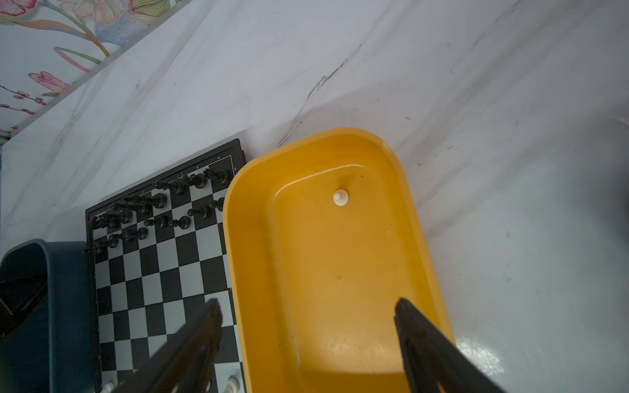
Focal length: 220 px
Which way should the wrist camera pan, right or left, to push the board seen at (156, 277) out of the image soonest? right
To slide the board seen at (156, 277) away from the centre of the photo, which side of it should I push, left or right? right
